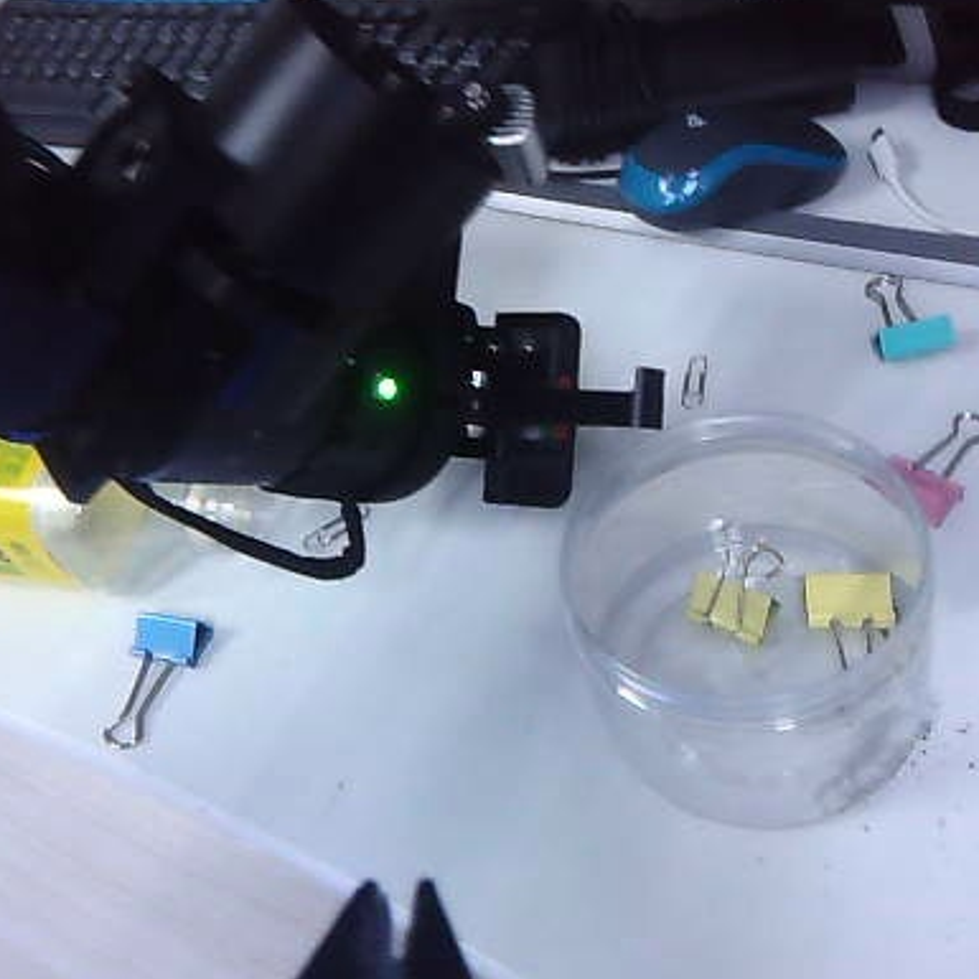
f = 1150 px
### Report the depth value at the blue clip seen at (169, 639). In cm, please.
About 40.9 centimetres from the camera.

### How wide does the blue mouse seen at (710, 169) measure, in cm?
Looks like 4.5 centimetres.

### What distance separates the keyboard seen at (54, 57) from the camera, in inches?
28.1 inches or so.

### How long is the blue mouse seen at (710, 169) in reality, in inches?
It's 3.7 inches long.

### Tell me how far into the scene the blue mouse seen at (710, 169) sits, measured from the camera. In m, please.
Estimated at 0.468 metres.

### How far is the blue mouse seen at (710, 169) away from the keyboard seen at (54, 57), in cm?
Approximately 45.6 centimetres.

